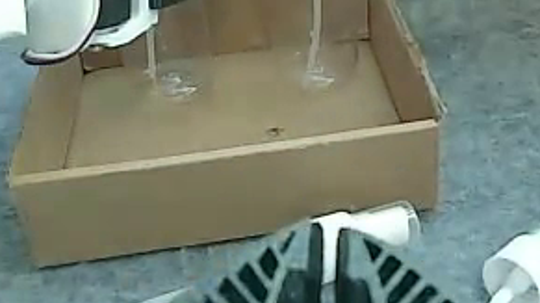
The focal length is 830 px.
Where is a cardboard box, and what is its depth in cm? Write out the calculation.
Position in the image: (125, 170)
Edge pixels: (16, 143), (429, 77)
Apparent size = √((429 - 16)² + (143 - 77)²) = 418 px
Actual size ≈ 15.7 cm
Distance = focal length × actual size / apparent size = 830 × 15.7 / 418 = 31.2 cm
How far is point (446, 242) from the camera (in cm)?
31.0
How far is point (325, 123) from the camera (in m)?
0.377
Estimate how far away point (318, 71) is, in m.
0.401
